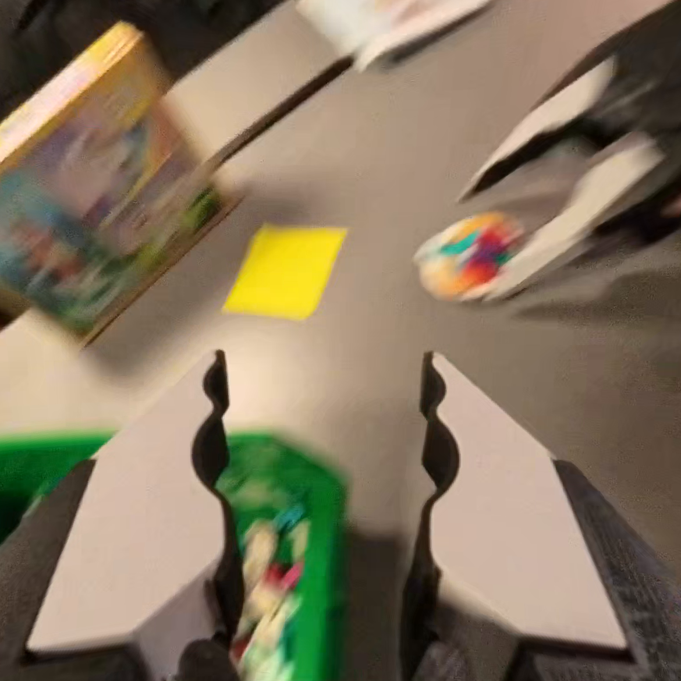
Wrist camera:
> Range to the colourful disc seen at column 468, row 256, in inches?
Looks like 13.3 inches.
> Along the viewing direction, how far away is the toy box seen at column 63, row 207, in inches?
Estimated at 13.9 inches.
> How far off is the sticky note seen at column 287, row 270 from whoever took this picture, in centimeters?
The depth is 39.6 centimeters.
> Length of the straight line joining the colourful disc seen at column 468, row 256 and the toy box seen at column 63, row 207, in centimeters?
I'd say 29.2 centimeters.
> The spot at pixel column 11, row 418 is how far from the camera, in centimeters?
39.9 centimeters or so.
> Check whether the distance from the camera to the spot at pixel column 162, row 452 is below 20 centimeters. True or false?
True
